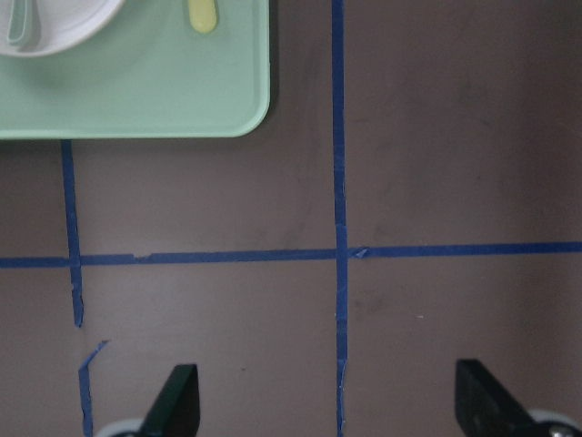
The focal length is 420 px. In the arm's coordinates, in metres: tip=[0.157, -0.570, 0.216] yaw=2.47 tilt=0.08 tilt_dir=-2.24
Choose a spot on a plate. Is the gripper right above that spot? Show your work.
Plate: pixel (65, 23)
Going straight down, the gripper lands at: (308, 277)
Gap right in the picture: about -0.204 m
Gap up in the picture: about 0.228 m
Picture right, in the arm's axes = (cos(yaw), sin(yaw)) = (cos(2.47), sin(2.47)) = (-0.783, 0.622)
Picture up, in the arm's axes = (-sin(yaw), cos(yaw)) = (-0.622, -0.783)
Move = gap right * picture right + gap up * picture up = -0.204 * (-0.783, 0.622) + 0.228 * (-0.622, -0.783) = (0.018, -0.305) m
Goal = tip + move = (0.157, -0.570) + (0.018, -0.305) = (0.175, -0.875) m
Distance to move = sqrt(0.018^2 + (-0.305)^2) = 0.306 m
Lined up (within 0.02 m)? 0.306 >= 0.02, so no
